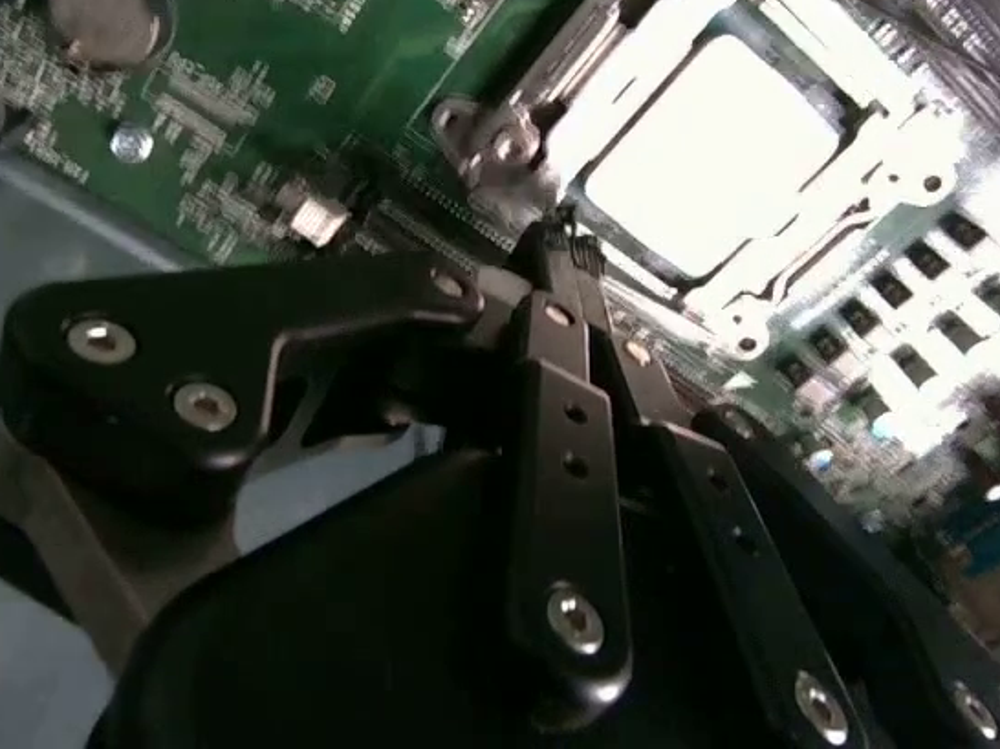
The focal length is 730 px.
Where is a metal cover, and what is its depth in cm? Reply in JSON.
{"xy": [548, 81], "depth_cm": 14.5}
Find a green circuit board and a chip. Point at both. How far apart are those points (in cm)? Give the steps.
Green circuit board: pixel (299, 17), depth ≈ 14.4 cm
Chip: pixel (711, 147), depth ≈ 15.1 cm
Gap in the image plane ≈ 8.8 cm
Depth gap = 15.1 - 14.4 = 0.7 cm
Distance = sqrt(gap in the image plane^2 + depth gap^2) = sqrt(8.8^2 + 0.7^2) = 8.8 cm
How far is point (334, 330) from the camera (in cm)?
9.2
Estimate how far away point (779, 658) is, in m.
0.067
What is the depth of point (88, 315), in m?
0.074
